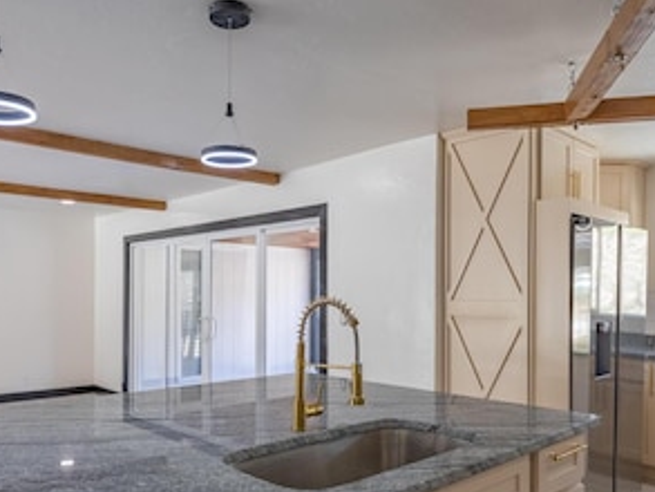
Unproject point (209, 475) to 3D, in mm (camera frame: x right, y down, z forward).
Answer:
(-291, 567, 1370)

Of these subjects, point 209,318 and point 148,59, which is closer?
point 148,59

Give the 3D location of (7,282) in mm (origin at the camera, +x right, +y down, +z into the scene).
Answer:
(-3924, 482, 7060)

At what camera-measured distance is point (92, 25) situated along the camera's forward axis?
2.42m

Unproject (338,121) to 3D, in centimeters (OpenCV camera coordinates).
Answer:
(7, -76, 372)

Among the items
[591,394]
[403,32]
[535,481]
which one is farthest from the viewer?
[591,394]

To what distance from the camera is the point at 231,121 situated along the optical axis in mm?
3677

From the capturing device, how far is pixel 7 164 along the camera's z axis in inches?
188

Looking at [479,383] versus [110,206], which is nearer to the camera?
[479,383]

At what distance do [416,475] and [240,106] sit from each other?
2.51 metres

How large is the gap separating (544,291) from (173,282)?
15.3 ft

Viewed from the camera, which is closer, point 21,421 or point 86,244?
point 21,421

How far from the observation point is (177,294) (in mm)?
6810

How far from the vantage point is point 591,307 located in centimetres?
335

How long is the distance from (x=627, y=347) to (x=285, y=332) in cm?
291

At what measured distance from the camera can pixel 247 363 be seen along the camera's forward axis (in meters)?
5.97

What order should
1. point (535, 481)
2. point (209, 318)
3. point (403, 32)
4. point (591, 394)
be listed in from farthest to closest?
point (209, 318) → point (591, 394) → point (403, 32) → point (535, 481)

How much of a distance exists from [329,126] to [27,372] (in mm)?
5567

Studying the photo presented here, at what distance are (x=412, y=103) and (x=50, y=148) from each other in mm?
2399

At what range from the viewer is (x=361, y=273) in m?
4.45

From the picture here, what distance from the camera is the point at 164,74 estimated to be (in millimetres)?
2930

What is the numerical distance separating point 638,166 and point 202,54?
3.64 metres

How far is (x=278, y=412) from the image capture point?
2075mm
